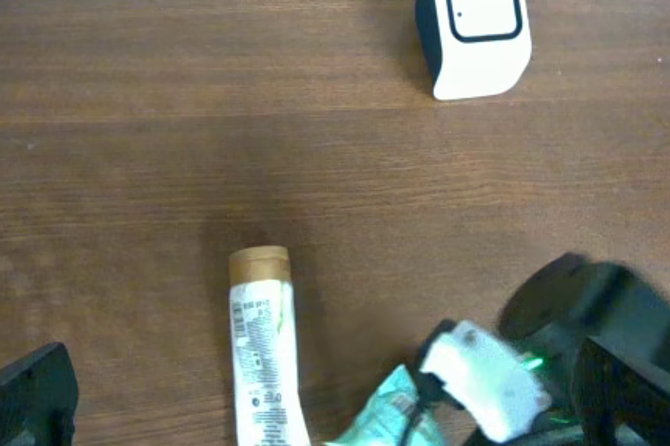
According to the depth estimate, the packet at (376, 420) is 14.2 inches from the camera.
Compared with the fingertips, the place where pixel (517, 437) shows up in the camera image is lower.
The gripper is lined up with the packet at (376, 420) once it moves 1.3 inches to the right and 9.2 inches down.
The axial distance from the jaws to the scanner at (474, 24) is 16.0 inches.
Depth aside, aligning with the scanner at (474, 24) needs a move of 5.2 inches to the right and 0.3 inches up.
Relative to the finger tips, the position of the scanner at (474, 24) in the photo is higher.
